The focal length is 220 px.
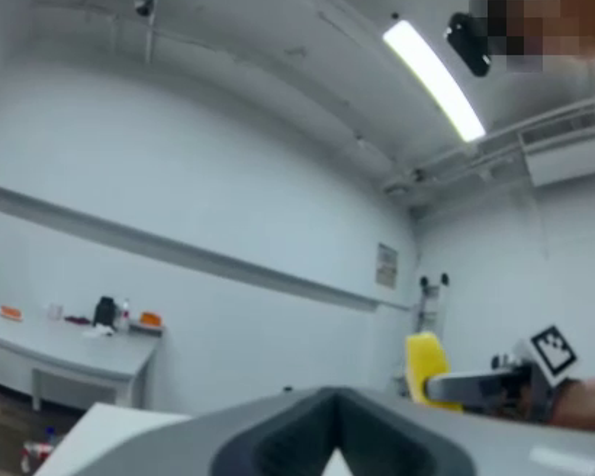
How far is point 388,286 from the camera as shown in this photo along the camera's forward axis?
2740mm

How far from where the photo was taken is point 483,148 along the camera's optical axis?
211.1 centimetres

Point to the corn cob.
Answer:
[427,369]

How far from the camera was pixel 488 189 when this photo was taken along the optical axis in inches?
93.12

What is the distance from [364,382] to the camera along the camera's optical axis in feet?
7.428

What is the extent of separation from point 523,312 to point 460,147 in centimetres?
198.8

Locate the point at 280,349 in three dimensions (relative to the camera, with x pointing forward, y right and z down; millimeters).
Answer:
(1915, -185, 1044)

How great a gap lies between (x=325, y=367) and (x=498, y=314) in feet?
7.140

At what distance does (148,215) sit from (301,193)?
4.687ft

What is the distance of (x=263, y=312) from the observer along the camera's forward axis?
1931 millimetres

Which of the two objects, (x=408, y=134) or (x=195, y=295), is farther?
(x=408, y=134)

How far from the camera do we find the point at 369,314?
2.529m

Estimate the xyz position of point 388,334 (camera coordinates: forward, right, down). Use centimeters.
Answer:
(257.3, 120.8, 128.8)

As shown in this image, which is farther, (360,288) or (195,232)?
(360,288)

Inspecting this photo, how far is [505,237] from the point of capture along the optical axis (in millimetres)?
2057

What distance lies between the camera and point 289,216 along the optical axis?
223.1 centimetres

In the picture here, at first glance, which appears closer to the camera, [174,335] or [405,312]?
[174,335]

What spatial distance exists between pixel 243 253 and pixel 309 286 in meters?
0.762
